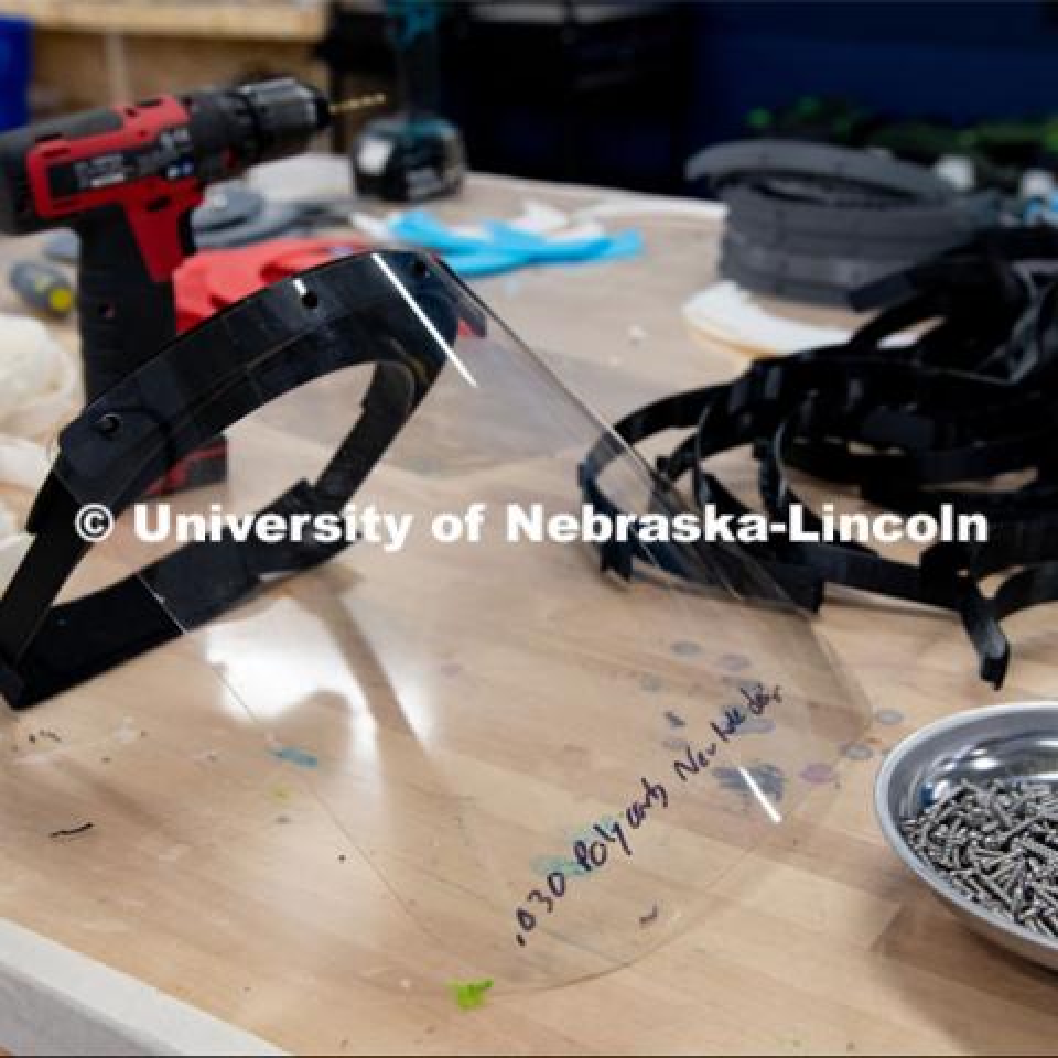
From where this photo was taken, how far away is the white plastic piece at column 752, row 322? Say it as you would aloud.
One hundred sixteen centimetres.

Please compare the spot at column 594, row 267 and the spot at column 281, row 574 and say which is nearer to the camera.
The spot at column 281, row 574.

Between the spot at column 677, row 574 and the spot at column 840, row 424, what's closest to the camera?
The spot at column 677, row 574.

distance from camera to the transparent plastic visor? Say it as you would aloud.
Eighty-four centimetres.

